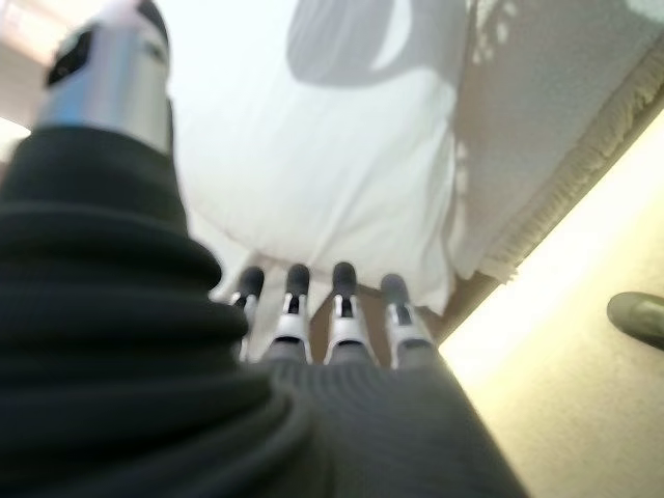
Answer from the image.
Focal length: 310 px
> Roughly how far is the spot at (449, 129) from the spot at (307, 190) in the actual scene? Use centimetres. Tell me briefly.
I get 15.7 centimeters.
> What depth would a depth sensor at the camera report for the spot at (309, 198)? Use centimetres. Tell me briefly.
That's 36.4 centimeters.
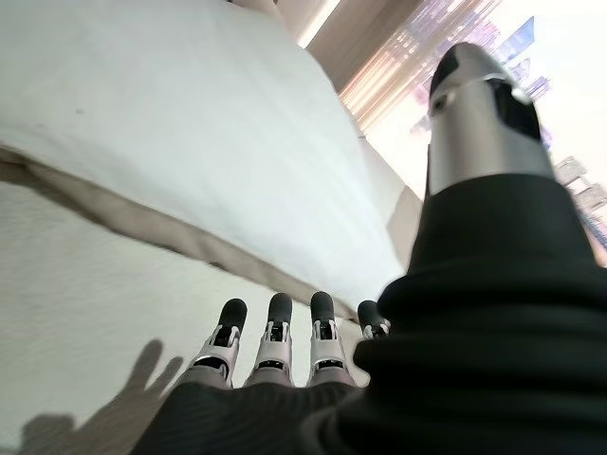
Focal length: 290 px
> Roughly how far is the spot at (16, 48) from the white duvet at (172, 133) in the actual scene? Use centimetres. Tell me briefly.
I get 16.9 centimeters.
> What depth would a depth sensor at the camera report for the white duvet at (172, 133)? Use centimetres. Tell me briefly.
That's 37.6 centimeters.
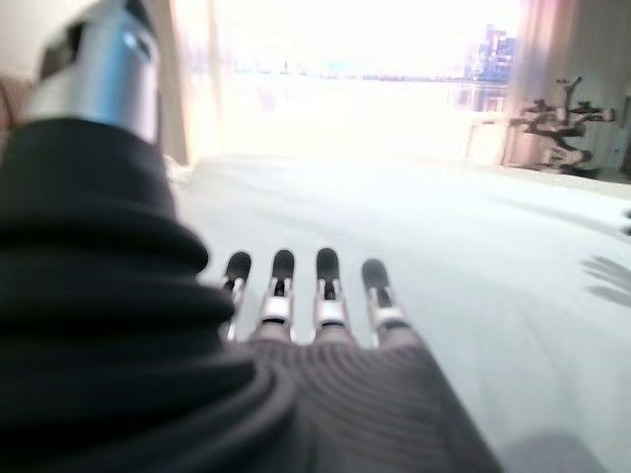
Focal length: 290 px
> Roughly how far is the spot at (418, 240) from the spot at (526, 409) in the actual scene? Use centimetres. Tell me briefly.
I get 16.2 centimeters.
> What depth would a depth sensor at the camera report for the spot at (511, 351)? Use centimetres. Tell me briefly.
That's 20.7 centimeters.
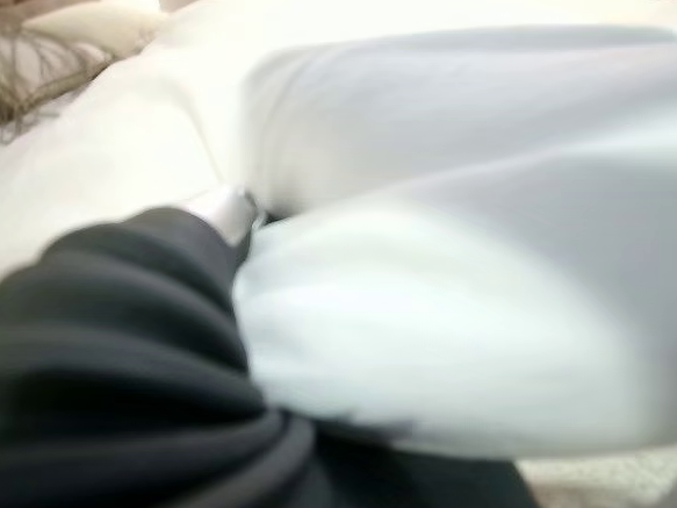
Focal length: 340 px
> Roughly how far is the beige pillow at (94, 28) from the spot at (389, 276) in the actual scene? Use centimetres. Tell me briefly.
I get 140.3 centimeters.
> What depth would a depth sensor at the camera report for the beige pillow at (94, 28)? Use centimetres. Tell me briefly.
That's 101.6 centimeters.
